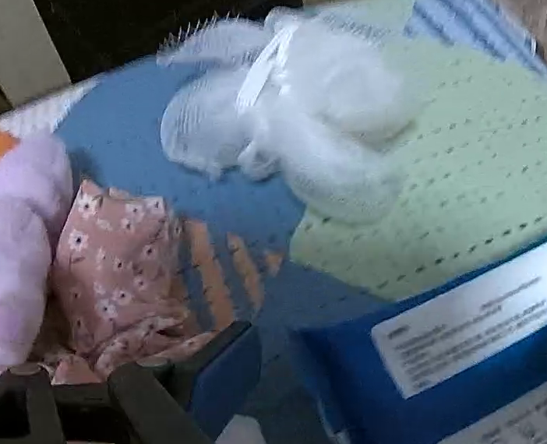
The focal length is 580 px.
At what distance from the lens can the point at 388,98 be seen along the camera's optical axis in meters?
0.170

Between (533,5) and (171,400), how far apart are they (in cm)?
106.0

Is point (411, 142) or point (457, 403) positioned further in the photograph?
point (411, 142)

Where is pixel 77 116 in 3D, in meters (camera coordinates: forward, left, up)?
(0.244, 0.088, 0.045)

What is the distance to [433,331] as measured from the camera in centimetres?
15.6

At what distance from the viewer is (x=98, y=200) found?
159 mm

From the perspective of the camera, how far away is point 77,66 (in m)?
0.751

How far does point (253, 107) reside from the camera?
0.177 meters

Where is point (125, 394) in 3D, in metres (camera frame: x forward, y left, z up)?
(0.091, 0.025, -0.028)

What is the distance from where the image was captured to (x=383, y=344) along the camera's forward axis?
0.158 metres

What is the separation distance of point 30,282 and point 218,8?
653 millimetres

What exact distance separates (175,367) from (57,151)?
0.108 meters

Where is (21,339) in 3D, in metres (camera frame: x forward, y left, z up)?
(0.139, 0.066, -0.030)

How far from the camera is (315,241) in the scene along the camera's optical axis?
19.6cm

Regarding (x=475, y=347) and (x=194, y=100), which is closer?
(x=475, y=347)

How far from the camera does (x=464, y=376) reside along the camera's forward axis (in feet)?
0.482

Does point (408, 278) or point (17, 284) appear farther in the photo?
point (408, 278)

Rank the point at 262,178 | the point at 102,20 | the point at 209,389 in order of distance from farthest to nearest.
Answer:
the point at 102,20 > the point at 262,178 > the point at 209,389

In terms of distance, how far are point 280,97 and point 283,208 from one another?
1.74 inches

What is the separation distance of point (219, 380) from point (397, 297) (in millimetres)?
84

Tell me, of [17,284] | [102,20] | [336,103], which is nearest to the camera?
[17,284]

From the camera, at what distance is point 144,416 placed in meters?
0.085

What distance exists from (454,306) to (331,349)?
0.037 m
